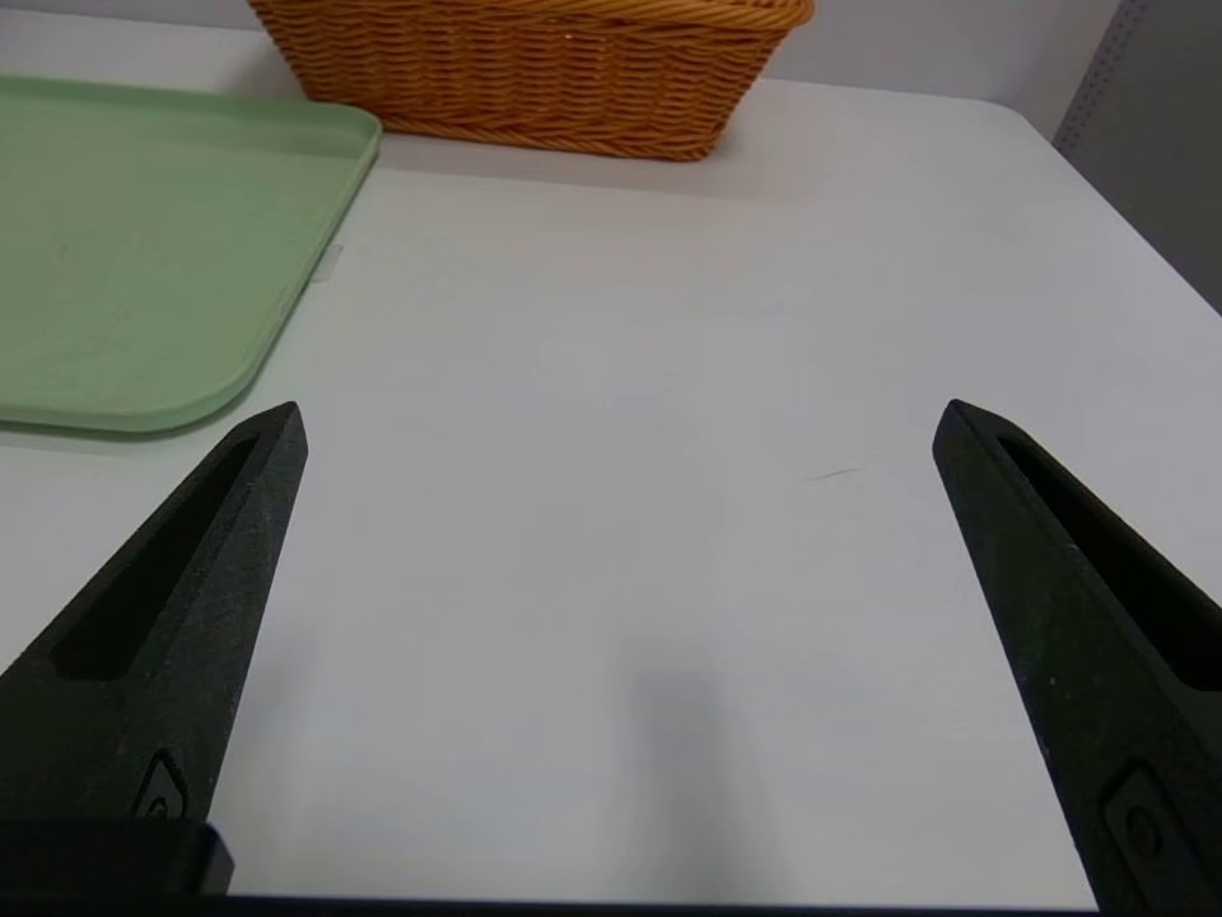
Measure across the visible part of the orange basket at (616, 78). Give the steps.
True span ~ 23.9 cm
Edges: (298, 80), (754, 80)
Span in the image = 754 - 298 = 456 px
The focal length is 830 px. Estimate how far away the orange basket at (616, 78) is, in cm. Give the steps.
Distance = focal length * true span / span in the image = 830 * 23.9 / 456 = 43.5 cm
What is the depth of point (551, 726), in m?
0.200
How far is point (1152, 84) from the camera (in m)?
0.585
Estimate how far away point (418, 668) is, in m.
0.210
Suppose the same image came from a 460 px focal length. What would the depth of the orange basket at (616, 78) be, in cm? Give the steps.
Distance = focal length * true span / span in the image = 460 * 23.9 / 456 = 24.1 cm
